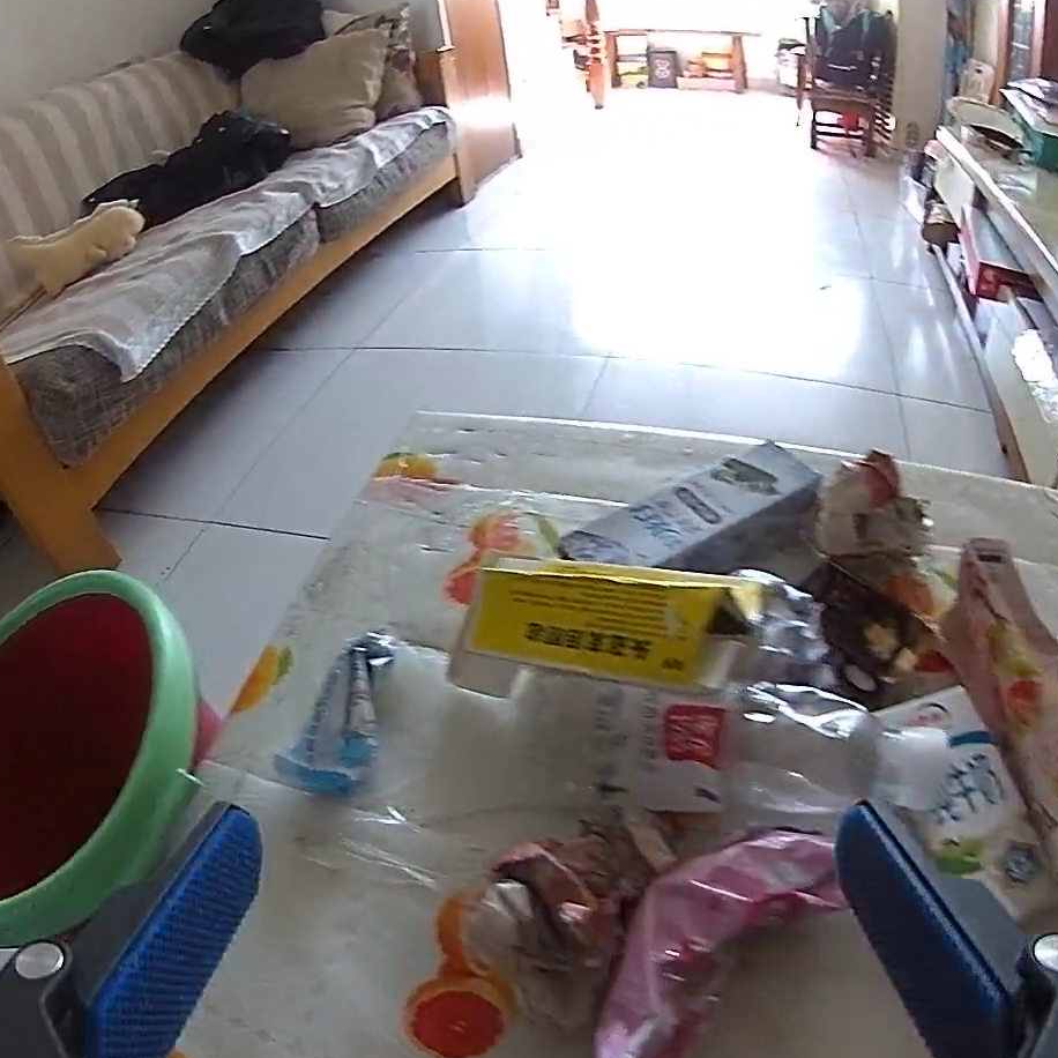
Question: Not the length, the width: how wide is the yellow carton located at (601, 620)?
A) 4.6 cm
B) 2.8 cm
Answer: A)

Question: Please tell me how long the yellow carton located at (601, 620) is.
A) 11.9 cm
B) 6.4 cm
Answer: A)

Question: how far the yellow carton located at (601, 620) from the pink wrapper located at (694, 943)
A) 52.1 cm
B) 12.9 cm
C) 25.9 cm
D) 105.0 cm
Answer: B)

